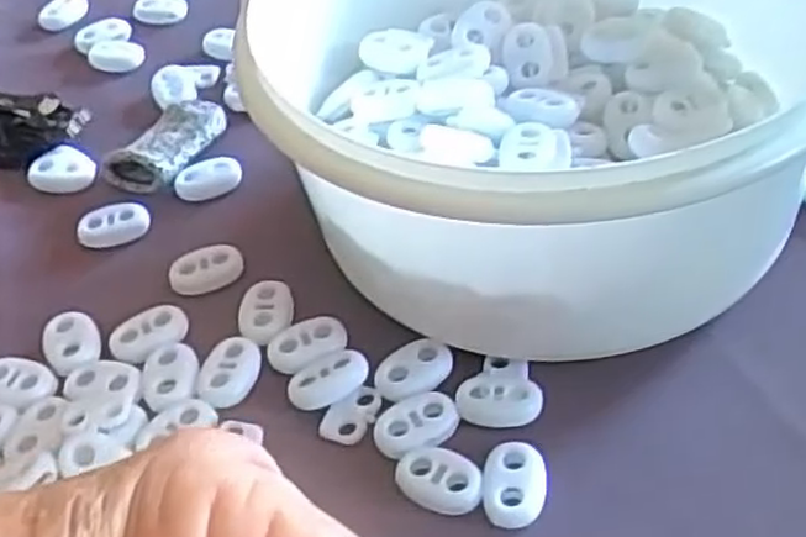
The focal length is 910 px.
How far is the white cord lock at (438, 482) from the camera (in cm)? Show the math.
Edge pixels: (395, 481), (482, 481)
Real size ≈ 2.1 cm
Apparent size = 482 - 395 = 87 px
Distance from the camera = focal length * real size / apparent size = 910 * 2.1 / 87 = 22.0 cm
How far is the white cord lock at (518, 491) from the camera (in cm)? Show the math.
Edge pixels: (514, 442), (514, 530)
Real size ≈ 2.2 cm
Apparent size = 530 - 442 = 88 px
Distance from the camera = focal length * real size / apparent size = 910 * 2.2 / 88 = 22.8 cm
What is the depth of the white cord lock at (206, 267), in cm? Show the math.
Edge pixels: (168, 283), (244, 261)
Real size ≈ 2.4 cm
Apparent size = sqrt((244 - 168)^2 + (283 - 261)^2) = 79 px
Distance from the camera = focal length * real size / apparent size = 910 * 2.4 / 79 = 27.6 cm
